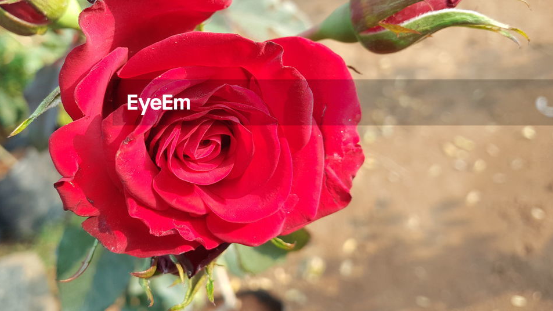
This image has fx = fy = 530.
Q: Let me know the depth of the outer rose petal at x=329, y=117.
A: 13.2 centimetres
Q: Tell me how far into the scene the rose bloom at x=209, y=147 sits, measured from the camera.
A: 13.0 centimetres
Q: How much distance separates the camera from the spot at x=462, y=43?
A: 67.8 centimetres
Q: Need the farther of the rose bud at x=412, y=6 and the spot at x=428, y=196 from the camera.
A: The spot at x=428, y=196
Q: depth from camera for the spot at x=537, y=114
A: 57.6 centimetres
